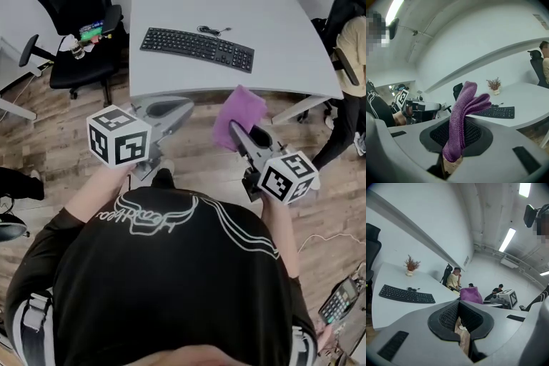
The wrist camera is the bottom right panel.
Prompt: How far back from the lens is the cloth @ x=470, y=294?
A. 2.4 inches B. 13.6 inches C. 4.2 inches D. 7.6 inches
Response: D.

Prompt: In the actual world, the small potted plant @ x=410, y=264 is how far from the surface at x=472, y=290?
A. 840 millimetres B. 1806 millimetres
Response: A.

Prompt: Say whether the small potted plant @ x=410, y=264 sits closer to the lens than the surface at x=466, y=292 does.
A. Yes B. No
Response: B.

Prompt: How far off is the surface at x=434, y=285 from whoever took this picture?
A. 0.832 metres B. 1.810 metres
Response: A.

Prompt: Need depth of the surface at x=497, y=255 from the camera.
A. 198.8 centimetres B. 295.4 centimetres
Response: B.

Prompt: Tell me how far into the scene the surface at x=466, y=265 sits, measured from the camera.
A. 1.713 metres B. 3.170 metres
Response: B.

